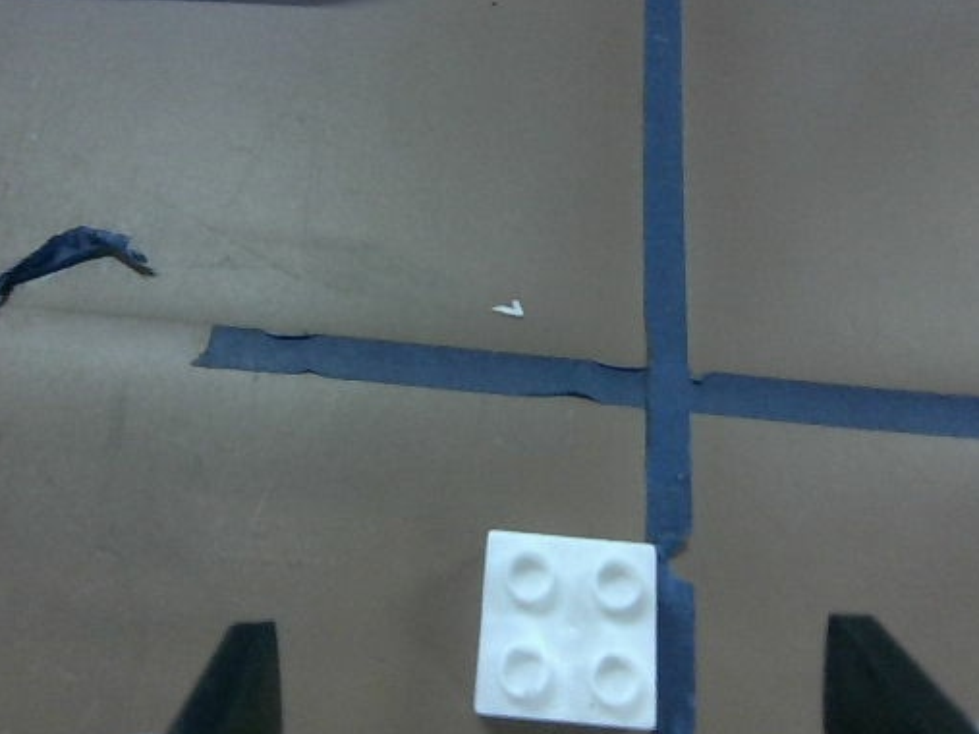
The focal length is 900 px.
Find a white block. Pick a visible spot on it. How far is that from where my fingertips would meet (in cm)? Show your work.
Where the fingertips would meet: pixel (547, 640), depth ≈ 16.0 cm
White block: pixel (568, 605), depth ≈ 16.4 cm
Forward = object depth − fingertip depth = 16.4 − 16.0 = 0.4 cm
Right of the fingertips ≈ 0.4 cm
Down from the fingertips ≈ -0.5 cm
Distance = √(forward² + right² + down²) = √(0.4² + 0.4² + (-0.5)²) = 0.8 cm
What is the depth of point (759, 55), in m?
0.24
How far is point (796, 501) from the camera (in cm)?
19.4
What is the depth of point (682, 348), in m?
0.21
